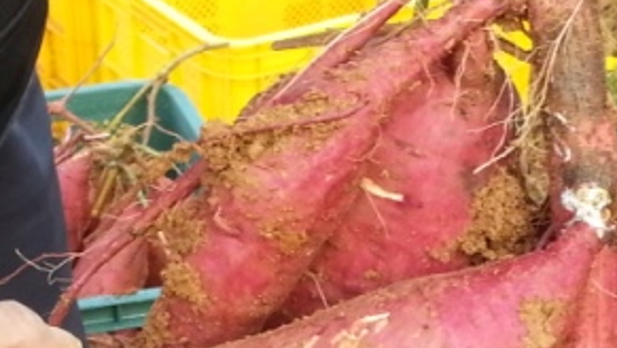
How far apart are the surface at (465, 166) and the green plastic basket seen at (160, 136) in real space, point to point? 1.00 m.
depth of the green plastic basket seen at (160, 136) 2.18 m.
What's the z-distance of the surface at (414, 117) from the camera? 1.22 m.
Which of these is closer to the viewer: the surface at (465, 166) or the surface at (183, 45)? The surface at (465, 166).
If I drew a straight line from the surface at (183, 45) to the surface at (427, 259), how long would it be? 0.89 m.
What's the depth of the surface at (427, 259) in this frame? 1.23 m.
